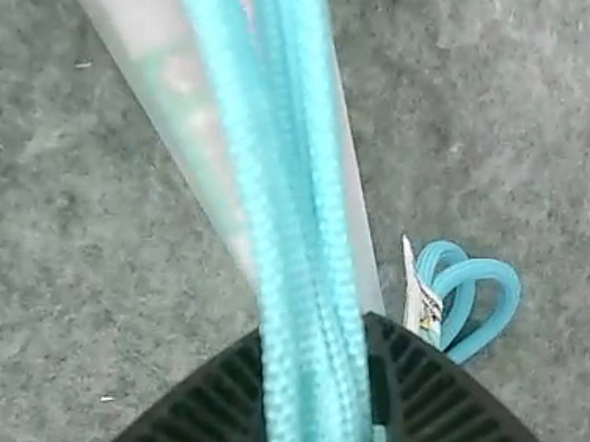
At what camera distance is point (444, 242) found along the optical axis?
213mm

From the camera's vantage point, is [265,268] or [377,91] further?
[377,91]

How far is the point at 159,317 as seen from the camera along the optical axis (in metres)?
0.203

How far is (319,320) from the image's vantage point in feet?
0.384

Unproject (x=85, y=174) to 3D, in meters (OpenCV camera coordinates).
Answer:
(-0.056, -0.013, 0.201)

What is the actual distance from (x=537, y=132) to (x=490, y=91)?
0.068 ft

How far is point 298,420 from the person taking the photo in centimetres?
11.1

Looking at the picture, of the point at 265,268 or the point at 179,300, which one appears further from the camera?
the point at 179,300

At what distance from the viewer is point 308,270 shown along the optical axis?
0.117 meters

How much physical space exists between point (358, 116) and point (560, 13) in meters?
0.078

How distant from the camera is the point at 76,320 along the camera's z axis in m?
0.200

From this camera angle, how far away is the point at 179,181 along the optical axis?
8.06 inches

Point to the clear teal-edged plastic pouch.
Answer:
(148, 10)

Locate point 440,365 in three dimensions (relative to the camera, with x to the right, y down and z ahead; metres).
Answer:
(0.024, 0.024, 0.114)

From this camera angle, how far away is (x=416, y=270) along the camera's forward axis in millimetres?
211

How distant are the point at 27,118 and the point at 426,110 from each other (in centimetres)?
11.2

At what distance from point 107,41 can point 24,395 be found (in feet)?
0.319
